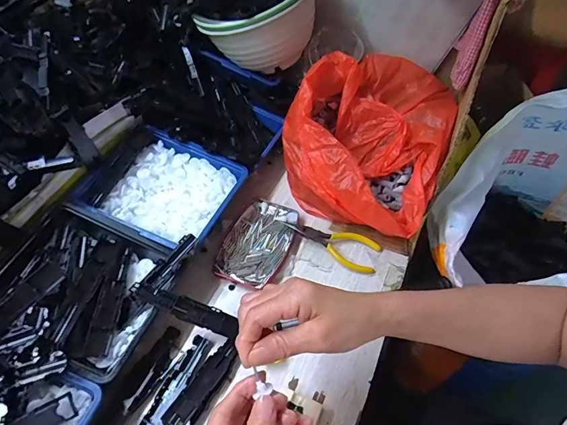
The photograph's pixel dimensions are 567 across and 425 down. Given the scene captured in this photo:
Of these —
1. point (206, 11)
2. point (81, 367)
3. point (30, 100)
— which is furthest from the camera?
point (206, 11)

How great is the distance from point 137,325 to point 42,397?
0.313ft

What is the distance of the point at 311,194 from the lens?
19.38 inches

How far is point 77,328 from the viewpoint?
1.274 ft

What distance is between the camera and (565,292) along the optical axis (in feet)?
1.096

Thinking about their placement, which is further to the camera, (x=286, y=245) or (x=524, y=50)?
(x=524, y=50)

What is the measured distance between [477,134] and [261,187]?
2.252 ft

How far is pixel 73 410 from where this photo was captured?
34.4cm

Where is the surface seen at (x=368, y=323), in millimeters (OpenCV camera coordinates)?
(64, 82, 280)

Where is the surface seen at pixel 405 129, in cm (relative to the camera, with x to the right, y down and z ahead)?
(16.1, -11.0, 49.4)

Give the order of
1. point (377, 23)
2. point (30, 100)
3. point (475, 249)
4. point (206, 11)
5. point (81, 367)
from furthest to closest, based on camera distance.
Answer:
point (475, 249)
point (377, 23)
point (206, 11)
point (30, 100)
point (81, 367)

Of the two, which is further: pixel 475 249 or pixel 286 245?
pixel 475 249

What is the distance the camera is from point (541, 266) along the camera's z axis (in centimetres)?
76.2

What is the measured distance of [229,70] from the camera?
0.549m

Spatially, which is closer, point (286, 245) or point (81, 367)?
point (81, 367)

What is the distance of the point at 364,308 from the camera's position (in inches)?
11.23

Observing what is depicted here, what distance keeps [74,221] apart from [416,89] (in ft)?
1.548

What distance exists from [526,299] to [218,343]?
0.998 ft

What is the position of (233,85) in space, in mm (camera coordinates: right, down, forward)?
(-74, -188, 569)

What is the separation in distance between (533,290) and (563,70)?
3.365ft

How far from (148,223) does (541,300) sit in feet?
1.392

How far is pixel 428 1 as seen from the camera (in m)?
0.475

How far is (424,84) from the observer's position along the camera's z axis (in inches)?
20.64
